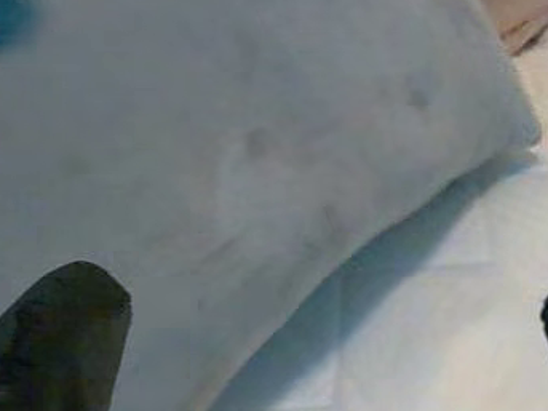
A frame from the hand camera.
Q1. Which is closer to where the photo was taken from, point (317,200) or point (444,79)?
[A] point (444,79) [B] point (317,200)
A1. [B]

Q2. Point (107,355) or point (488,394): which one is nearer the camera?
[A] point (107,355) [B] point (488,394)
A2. [A]

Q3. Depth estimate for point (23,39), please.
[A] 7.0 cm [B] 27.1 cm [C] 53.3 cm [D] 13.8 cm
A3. [B]

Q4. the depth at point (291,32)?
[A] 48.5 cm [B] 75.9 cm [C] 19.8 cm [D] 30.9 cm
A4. [D]

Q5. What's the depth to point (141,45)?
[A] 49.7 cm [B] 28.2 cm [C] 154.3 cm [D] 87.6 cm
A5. [B]

